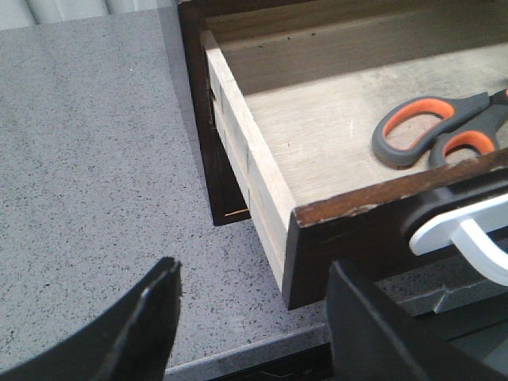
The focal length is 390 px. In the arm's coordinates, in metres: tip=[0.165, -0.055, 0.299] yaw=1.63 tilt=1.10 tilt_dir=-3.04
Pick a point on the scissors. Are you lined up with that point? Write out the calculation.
Scissors: pixel (441, 133)
Going straight down, the gripper lands: below the picture
Error right in the picture: about 0.123 m
Error up in the picture: about 0.146 m
Picture right, in the arm's axes = (cos(yaw), sin(yaw)) = (cos(1.63), sin(1.63)) = (-0.059, 0.998)
Picture up, in the arm's axes = (-sin(yaw), cos(yaw)) = (-0.998, -0.059)
Move = error right * picture right + error up * picture up = 0.123 * (-0.059, 0.998) + 0.146 * (-0.998, -0.059) = (-0.153, 0.114) m
New position = tip + move = (0.165, -0.055) + (-0.153, 0.114) = (0.012, 0.059) m
Length of the move = sqrt((-0.153)^2 + 0.114^2) = 0.191 m
Lined up (within 0.02 m)? 0.191 >= 0.02, so no
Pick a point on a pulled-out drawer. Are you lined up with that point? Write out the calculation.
Pulled-out drawer: pixel (262, 178)
Going straight down, the gripper lands: below the picture
Error right in the picture: about 0.003 m
Error up in the picture: about 0.064 m
Picture right, in the arm's axes = (cos(yaw), sin(yaw)) = (cos(1.63), sin(1.63)) = (-0.059, 0.998)
Picture up, in the arm's axes = (-sin(yaw), cos(yaw)) = (-0.998, -0.059)
Move = error right * picture right + error up * picture up = 0.003 * (-0.059, 0.998) + 0.064 * (-0.998, -0.059) = (-0.064, -0.001) m
New position = tip + move = (0.165, -0.055) + (-0.064, -0.001) = (0.101, -0.056) m
Length of the move = sqrt((-0.064)^2 + (-0.001)^2) = 0.064 m
Lined up (within 0.02 m)? 0.064 >= 0.02, so no
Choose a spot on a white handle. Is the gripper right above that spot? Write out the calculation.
White handle: pixel (460, 231)
Going straight down, the gripper lands: below the picture
Error right in the picture: about 0.088 m
Error up in the picture: about 0.043 m
Picture right, in the arm's axes = (cos(yaw), sin(yaw)) = (cos(1.63), sin(1.63)) = (-0.059, 0.998)
Picture up, in the arm's axes = (-sin(yaw), cos(yaw)) = (-0.998, -0.059)
Move = error right * picture right + error up * picture up = 0.088 * (-0.059, 0.998) + 0.043 * (-0.998, -0.059) = (-0.048, 0.085) m
New position = tip + move = (0.165, -0.055) + (-0.048, 0.085) = (0.117, 0.030) m
Length of the move = sqrt((-0.048)^2 + 0.085^2) = 0.098 m
Lined up (within 0.02 m)? 0.098 >= 0.02, so no
